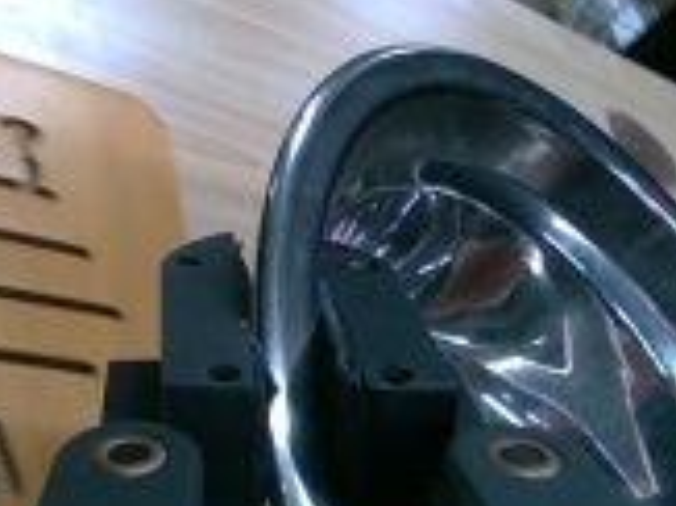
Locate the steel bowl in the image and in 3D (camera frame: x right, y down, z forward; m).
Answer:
(561,313), at (0.044, 0.012, 0.193)

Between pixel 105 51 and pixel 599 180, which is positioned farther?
pixel 105 51

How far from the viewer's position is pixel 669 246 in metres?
0.20

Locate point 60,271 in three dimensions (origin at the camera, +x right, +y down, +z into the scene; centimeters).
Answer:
(-6.1, 0.4, 19.1)

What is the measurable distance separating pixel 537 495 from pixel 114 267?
14.7cm

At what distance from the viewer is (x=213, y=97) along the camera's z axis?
0.891ft

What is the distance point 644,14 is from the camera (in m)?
1.89

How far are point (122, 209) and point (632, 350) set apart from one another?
0.384 feet

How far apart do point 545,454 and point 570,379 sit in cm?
11.5

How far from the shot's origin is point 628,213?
198 mm

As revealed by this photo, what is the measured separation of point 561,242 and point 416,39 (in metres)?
0.20

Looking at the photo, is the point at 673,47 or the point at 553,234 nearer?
the point at 553,234

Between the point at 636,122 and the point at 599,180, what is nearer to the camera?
the point at 599,180

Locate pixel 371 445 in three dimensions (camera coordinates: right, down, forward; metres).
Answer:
(0.003, 0.017, 0.081)

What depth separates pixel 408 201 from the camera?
0.18 metres

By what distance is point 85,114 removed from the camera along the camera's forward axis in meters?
0.23

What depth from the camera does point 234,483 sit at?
0.08m

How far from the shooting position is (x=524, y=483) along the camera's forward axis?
0.238 feet
